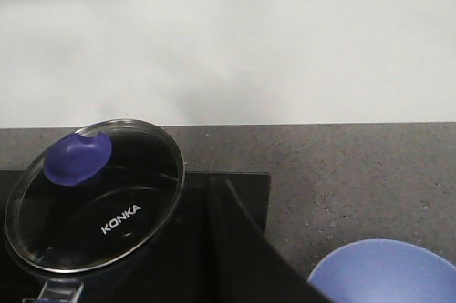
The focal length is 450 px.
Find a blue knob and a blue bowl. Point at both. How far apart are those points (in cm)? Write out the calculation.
Blue knob: pixel (76, 156), depth ≈ 40.0 cm
Blue bowl: pixel (380, 279), depth ≈ 42.0 cm
Offset across the image ≈ 30.3 cm
Depth offset = 42.0 − 40.0 = 2.0 cm
Total distance = √(offset across the image² + depth offset²) = √(30.3² + 2.0²) = 30.4 cm
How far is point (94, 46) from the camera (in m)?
0.641
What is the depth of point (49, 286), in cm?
36.6
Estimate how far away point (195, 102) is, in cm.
67.8
